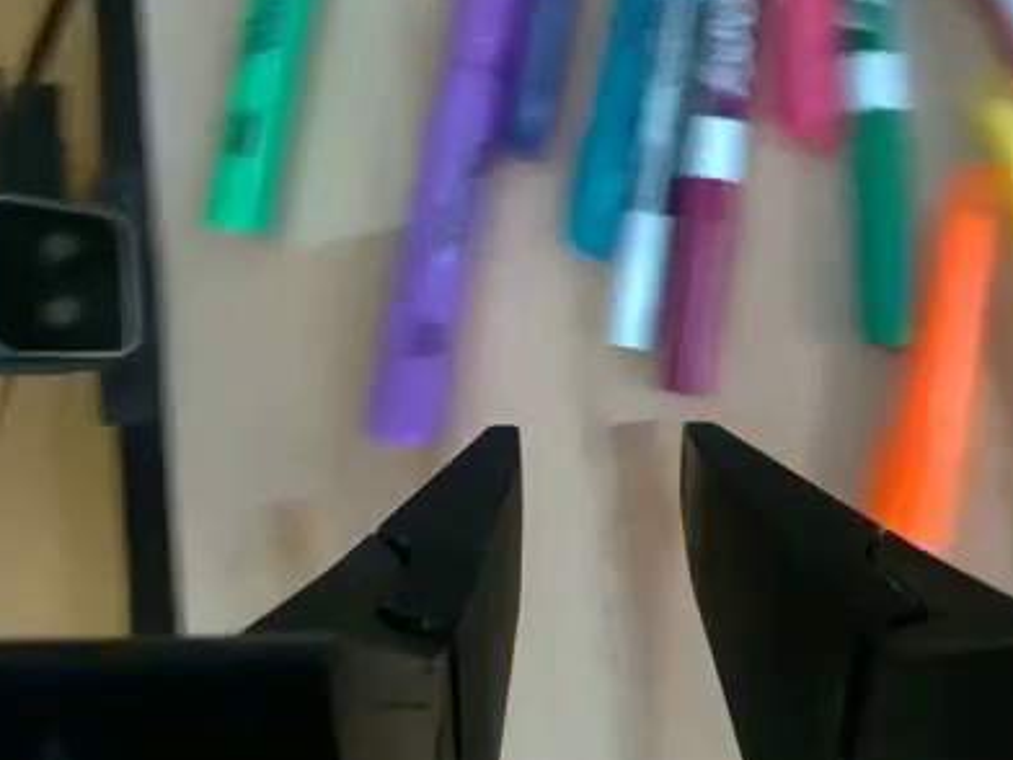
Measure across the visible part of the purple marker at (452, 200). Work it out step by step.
Actual size ~ 1.5 cm
Edges: (416, 193), (476, 205)
Size in the image = sqrt((476 - 416)**2 + (205 - 193)**2) = 61 px
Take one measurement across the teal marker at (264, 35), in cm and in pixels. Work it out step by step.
Actual size ~ 1.8 cm
Edges: (242, 31), (305, 43)
Size in the image = sqrt((305 - 242)**2 + (43 - 31)**2) = 64 px
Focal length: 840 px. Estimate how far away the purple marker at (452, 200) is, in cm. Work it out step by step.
Distance = focal length * actual size / size in the image = 840 * 1.5 / 61 = 20.7 cm
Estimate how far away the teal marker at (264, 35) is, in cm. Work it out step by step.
Distance = focal length * actual size / size in the image = 840 * 1.8 / 64 = 23.6 cm
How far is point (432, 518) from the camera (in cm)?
7.8
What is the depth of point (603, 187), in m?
0.192
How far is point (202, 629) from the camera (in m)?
0.251
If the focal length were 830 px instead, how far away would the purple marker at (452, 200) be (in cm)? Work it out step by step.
Distance = focal length * actual size / size in the image = 830 * 1.5 / 61 = 20.4 cm
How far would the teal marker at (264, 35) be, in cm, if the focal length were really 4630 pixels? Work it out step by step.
Distance = focal length * actual size / size in the image = 4630 * 1.8 / 64 = 130.2 cm
